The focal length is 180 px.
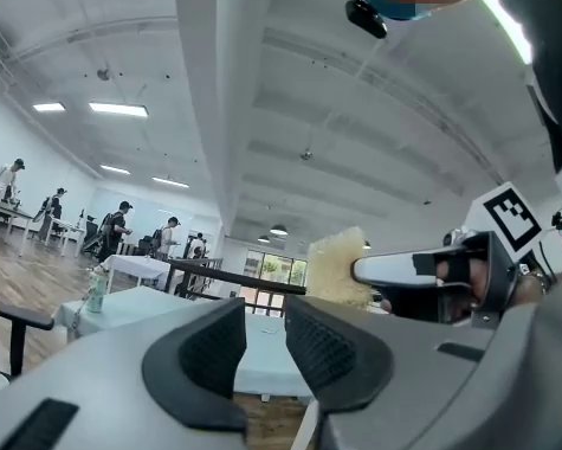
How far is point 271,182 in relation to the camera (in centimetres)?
531.6

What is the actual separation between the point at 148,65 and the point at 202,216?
4576 mm

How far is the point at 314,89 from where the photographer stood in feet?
7.485

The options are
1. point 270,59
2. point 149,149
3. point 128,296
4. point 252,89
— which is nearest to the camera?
point 128,296

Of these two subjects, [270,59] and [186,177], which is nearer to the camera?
[270,59]

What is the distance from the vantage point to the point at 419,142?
2.793 meters

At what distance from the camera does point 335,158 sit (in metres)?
3.858

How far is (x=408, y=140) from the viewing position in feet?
9.259

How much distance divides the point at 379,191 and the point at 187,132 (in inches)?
206.17

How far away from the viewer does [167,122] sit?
3.116 m

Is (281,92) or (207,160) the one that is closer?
(207,160)

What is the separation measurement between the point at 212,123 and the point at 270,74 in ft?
5.321

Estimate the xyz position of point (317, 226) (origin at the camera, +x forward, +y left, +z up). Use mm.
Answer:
(7057, -1463, -76)

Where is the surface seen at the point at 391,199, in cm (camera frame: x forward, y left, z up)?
(503.8, -339.6, 74.0)

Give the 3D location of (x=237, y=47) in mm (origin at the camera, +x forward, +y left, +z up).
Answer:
(983, 314, 1377)

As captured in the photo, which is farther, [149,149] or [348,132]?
[149,149]

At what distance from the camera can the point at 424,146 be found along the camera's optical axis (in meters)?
2.838

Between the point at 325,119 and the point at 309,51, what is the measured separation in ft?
4.420

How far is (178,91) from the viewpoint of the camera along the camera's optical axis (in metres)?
2.364

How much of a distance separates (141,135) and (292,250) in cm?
611.1

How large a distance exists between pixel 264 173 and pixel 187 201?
284.7 centimetres

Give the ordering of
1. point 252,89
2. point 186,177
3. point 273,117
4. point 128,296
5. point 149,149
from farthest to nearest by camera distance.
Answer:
point 186,177
point 149,149
point 273,117
point 252,89
point 128,296

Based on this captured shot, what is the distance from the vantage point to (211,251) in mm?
5516
